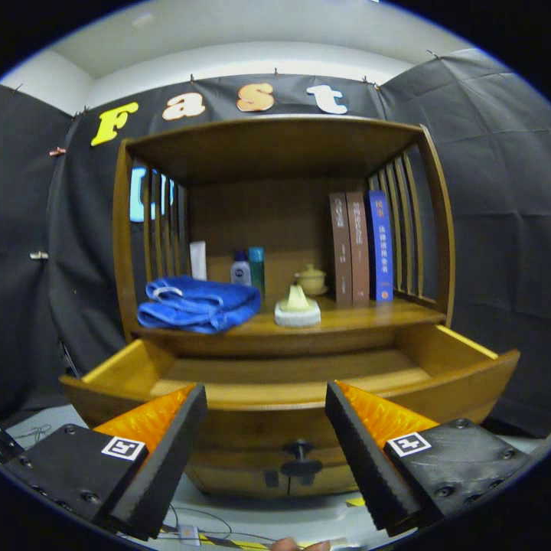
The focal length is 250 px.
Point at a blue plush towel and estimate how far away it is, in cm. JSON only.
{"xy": [203, 307], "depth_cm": 38.1}
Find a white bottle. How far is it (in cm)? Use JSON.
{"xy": [241, 266], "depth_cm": 64.0}
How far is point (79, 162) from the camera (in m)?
0.91
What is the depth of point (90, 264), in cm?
100.3
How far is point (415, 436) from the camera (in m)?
0.06
